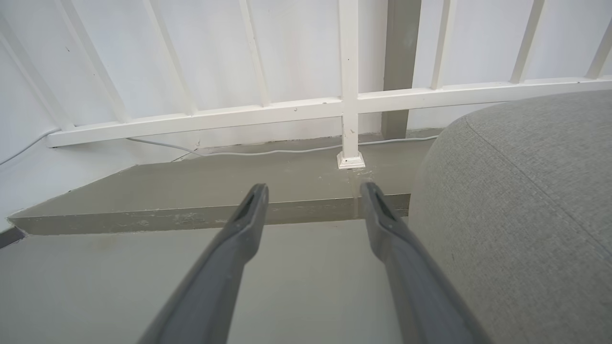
Of the raised floor step located at (205, 210) and the grey sofa located at (526, 201), the one with the larger depth is the raised floor step.
The point at (445, 110) appears at a camera distance of 30 inches.
Relative to the camera, the point at (106, 142) sits at a depth of 29 inches.
